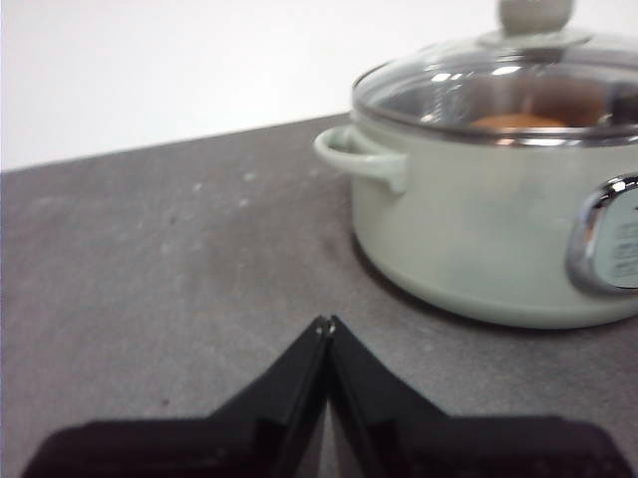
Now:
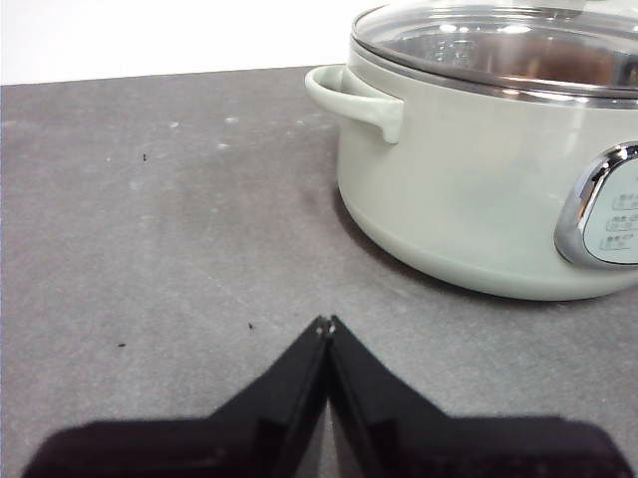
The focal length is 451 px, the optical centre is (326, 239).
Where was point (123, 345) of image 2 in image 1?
[166, 402]
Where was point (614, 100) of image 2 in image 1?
[605, 139]
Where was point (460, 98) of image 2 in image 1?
[458, 149]
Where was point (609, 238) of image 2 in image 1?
[618, 265]
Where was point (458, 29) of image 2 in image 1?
[452, 76]
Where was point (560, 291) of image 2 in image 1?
[580, 318]
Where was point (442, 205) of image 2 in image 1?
[454, 246]
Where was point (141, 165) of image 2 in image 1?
[170, 228]
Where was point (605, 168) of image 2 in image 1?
[604, 200]
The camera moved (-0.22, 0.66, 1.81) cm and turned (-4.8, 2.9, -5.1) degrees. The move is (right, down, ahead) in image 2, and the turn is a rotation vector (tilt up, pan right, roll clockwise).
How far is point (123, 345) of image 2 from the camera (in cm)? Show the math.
In image 1: (166, 402)
Lens distortion: small
Without the rotation = (166, 402) rotated by (4.8, -2.9, 5.1) degrees = (132, 348)
Parallax in x = 132 - 123 = 9 px, too small to triangulate
Estimated depth: about 26.2 cm
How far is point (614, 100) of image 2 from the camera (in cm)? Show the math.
In image 1: (605, 139)
Lens distortion: small
Without the rotation = (605, 139) rotated by (4.8, -2.9, 5.1) degrees = (589, 126)
Parallax in y = 126 - 100 = 26 px
Pixels from centre = 126 - 239 = -113 px
Depth = (focal length * move down - pixels from centre * move ahead) / parallax = (451 * 0.66 - (-113) * 1.81) / 26 = (297.66 - (-204.53)) / 26 = 502.19 / 26 = 19.3 cm
